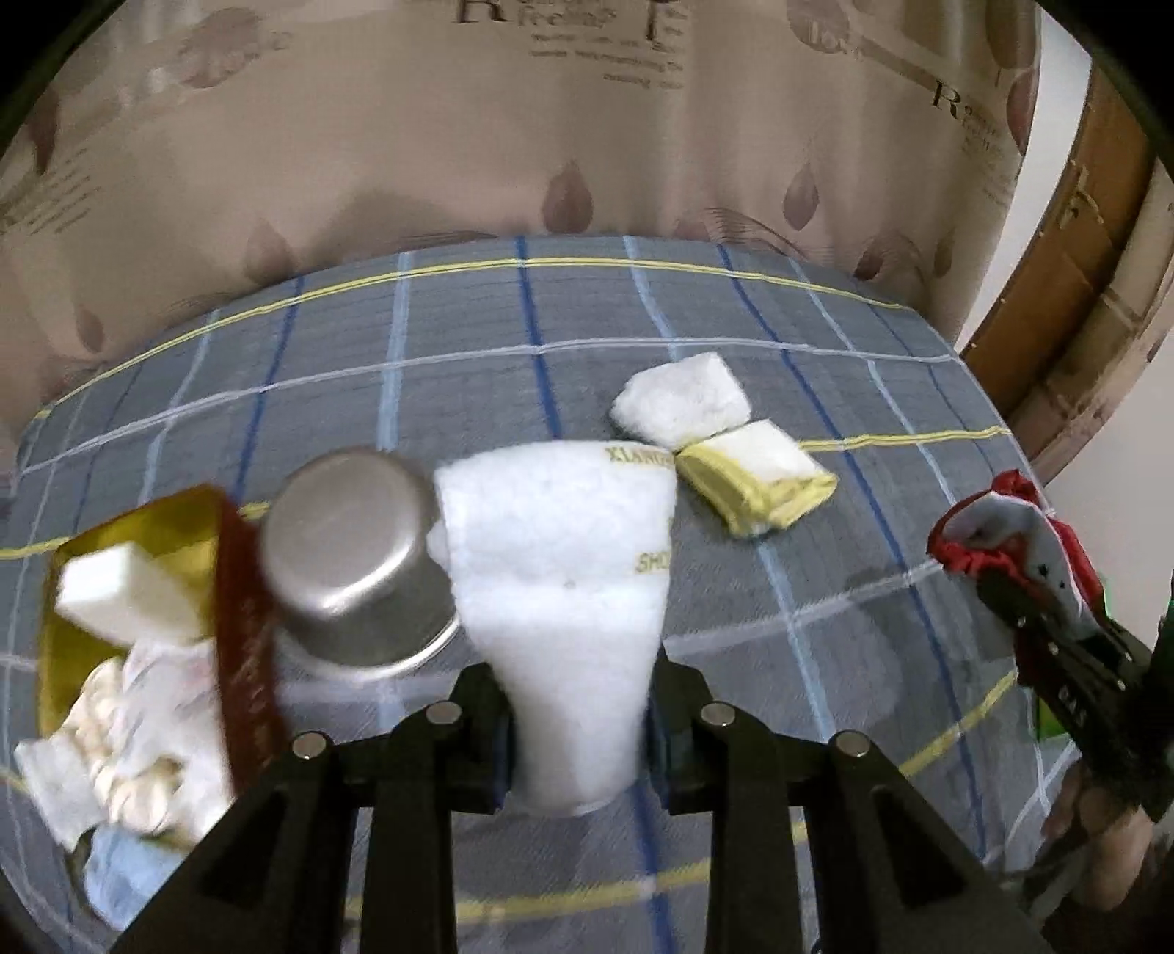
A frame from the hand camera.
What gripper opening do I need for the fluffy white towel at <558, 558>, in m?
0.041 m
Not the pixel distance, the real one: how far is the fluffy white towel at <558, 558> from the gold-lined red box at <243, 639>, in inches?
6.8 in
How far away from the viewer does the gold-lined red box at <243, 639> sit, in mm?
157 mm
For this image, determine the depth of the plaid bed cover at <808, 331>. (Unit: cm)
36.6 cm
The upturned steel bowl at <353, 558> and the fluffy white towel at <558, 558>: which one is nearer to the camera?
the fluffy white towel
